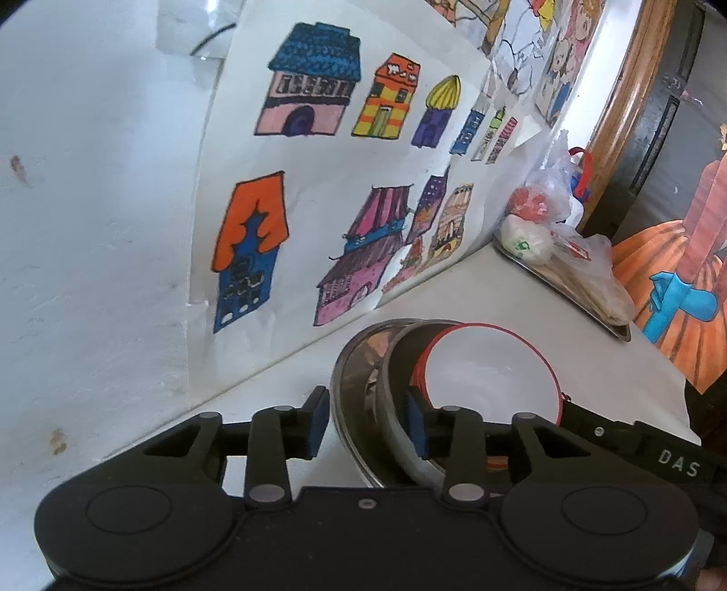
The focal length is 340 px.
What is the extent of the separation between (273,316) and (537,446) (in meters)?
0.16

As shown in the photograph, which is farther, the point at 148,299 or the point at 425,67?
the point at 425,67

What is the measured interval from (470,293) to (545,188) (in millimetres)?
287

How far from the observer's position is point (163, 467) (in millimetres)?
61

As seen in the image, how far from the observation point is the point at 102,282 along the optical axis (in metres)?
0.09

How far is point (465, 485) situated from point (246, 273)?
0.13m

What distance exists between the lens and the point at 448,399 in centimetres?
17.3

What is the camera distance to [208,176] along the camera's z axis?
0.342 ft

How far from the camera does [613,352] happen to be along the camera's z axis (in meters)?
0.42

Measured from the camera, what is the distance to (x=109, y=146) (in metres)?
0.07

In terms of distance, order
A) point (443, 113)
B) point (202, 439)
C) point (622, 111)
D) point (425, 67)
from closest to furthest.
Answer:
point (202, 439)
point (425, 67)
point (443, 113)
point (622, 111)

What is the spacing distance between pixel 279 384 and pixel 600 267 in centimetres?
53.4

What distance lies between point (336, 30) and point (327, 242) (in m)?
0.12

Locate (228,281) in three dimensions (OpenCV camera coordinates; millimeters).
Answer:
(-63, -15, 148)

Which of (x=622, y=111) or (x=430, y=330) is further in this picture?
(x=622, y=111)

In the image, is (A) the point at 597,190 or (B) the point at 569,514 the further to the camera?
(A) the point at 597,190

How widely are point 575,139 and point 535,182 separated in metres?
0.19

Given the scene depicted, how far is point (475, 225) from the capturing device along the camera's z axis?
39.8cm

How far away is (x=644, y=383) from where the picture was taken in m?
0.39

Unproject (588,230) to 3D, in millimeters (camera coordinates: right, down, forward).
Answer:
(612, -231, 774)

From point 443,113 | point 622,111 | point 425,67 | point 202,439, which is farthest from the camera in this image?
point 622,111

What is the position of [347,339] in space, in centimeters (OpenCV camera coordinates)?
(-1.5, 2.0, 26.9)

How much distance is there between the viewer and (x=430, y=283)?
0.38m
